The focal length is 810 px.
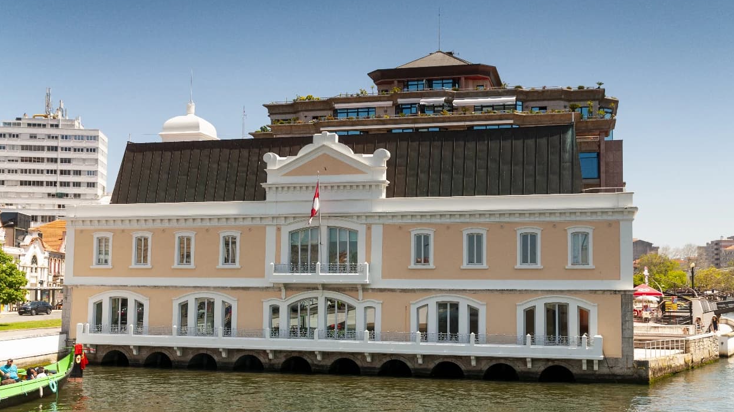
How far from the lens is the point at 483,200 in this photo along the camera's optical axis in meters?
45.2

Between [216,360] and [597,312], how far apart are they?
22192 mm

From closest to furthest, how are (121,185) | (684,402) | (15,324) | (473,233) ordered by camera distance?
(684,402), (473,233), (121,185), (15,324)

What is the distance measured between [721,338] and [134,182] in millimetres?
43170

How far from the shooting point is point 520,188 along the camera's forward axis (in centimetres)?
4630

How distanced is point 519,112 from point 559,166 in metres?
34.4

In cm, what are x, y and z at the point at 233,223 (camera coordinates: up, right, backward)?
(-105, -818, -4936)

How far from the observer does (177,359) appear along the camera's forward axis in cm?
4879

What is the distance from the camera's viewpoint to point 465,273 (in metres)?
45.2

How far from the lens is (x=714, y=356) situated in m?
55.8

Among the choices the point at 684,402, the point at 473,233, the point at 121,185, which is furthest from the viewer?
the point at 121,185

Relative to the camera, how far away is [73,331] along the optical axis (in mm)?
51169

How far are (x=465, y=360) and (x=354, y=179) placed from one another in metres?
12.2

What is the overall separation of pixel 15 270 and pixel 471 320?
42.3m

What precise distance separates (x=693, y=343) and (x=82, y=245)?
39304 millimetres

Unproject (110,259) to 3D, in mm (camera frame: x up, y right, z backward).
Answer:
(-3427, -16310, -51403)

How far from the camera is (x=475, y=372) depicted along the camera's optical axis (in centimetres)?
4405

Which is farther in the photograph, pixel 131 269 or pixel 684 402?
pixel 131 269

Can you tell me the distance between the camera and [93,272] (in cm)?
5166

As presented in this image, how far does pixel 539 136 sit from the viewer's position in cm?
4757

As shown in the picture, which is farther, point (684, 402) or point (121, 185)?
point (121, 185)

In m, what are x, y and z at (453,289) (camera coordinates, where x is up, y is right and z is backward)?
(-4.73, 4.89, -45.41)
